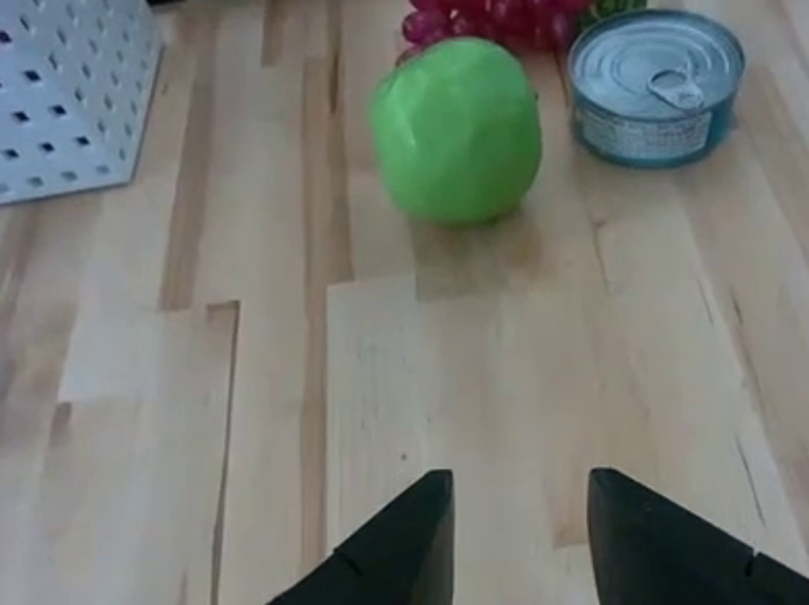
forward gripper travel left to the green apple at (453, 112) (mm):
201
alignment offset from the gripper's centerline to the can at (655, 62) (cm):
right: 9 and up: 9
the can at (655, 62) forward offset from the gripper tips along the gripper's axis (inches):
11
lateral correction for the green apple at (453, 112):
left
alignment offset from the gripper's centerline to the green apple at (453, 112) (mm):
left: 15 and up: 64
